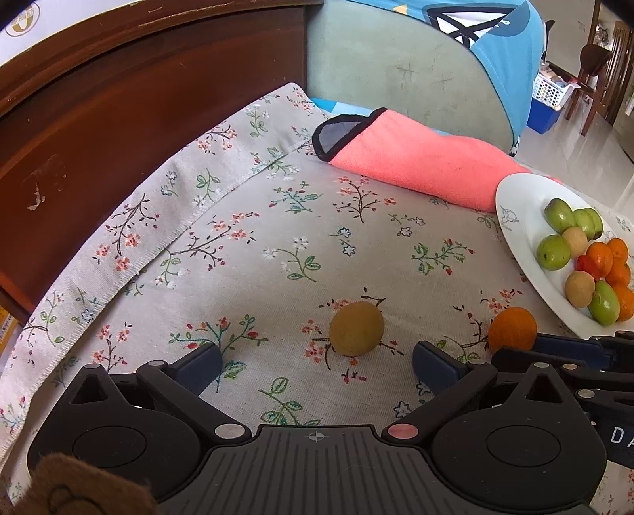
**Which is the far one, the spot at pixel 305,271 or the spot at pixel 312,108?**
I think the spot at pixel 312,108.

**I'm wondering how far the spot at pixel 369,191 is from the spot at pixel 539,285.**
It comes to 0.157 metres.

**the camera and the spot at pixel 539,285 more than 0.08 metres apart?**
Yes.

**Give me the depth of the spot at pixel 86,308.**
Maybe 0.151 metres.

